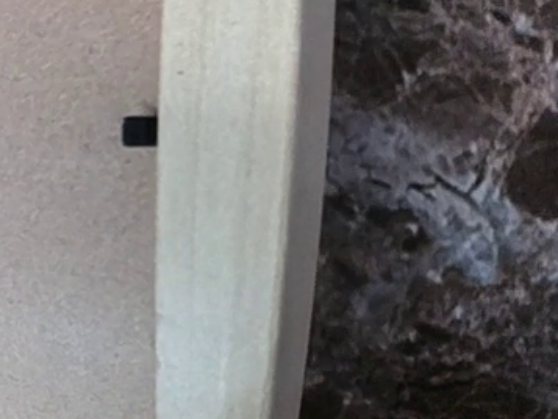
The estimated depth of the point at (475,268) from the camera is 8.4 centimeters.
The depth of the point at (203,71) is 6.9 centimeters.
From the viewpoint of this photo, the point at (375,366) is 9.2 centimeters away.
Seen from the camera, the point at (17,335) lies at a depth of 10.5 centimeters.
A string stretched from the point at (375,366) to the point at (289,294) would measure 2.8 centimeters.
